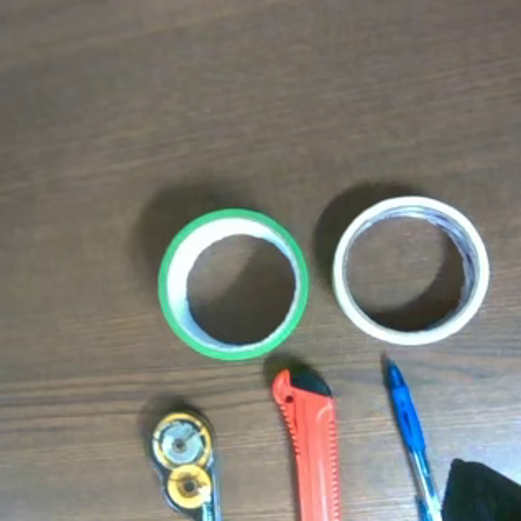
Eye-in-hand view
Tell me how far it is between the orange utility knife at pixel column 303, row 396 and the blue pen at pixel column 428, row 513.
roughly 10.7 centimetres
I'd like to know the width of the white tape roll at pixel column 413, row 207.
roughly 9.1 centimetres
What is the distance between the white tape roll at pixel column 413, row 207 and the green tape roll at pixel column 234, row 221, measured point to point?
roughly 11.3 centimetres
would the green tape roll at pixel column 234, row 221 be more than 5 centimetres across
Return a boolean.
true
